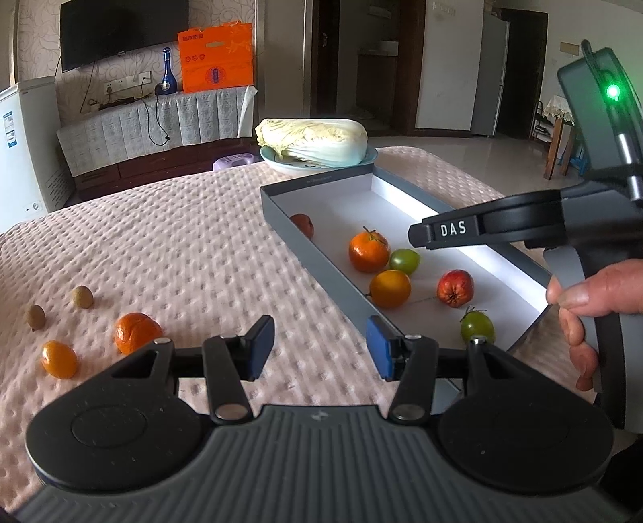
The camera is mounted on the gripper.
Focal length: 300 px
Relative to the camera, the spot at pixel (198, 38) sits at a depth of one hundred nineteen centimetres.
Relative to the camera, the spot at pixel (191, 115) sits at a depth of one hundred forty-four centimetres.
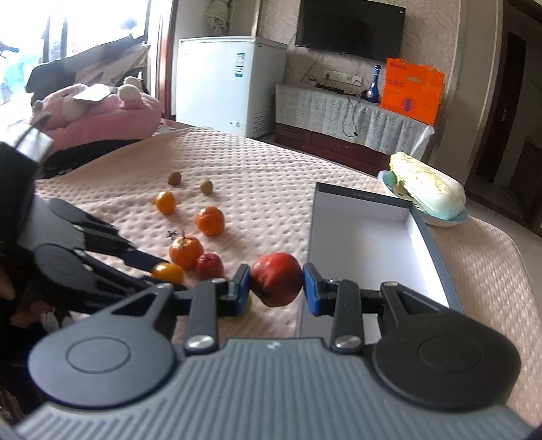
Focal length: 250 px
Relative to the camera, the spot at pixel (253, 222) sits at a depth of thirty-six centimetres.
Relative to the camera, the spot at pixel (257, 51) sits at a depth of one hundred sixty centimetres.
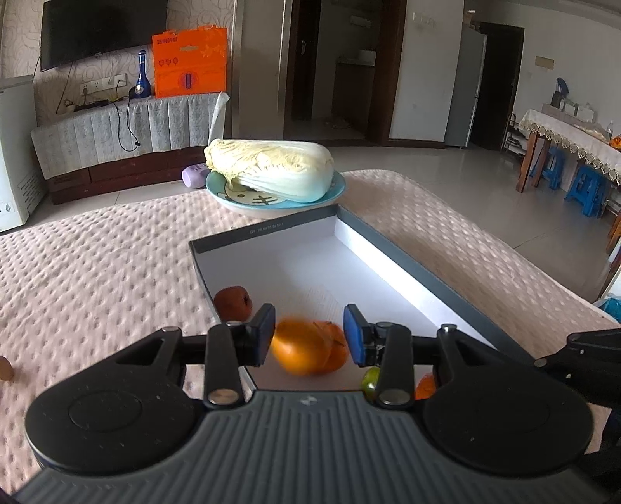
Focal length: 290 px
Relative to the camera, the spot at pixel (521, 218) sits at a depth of one hundred seventy-one centimetres.
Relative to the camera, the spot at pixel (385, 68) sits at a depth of two hundred twenty-one centimetres.
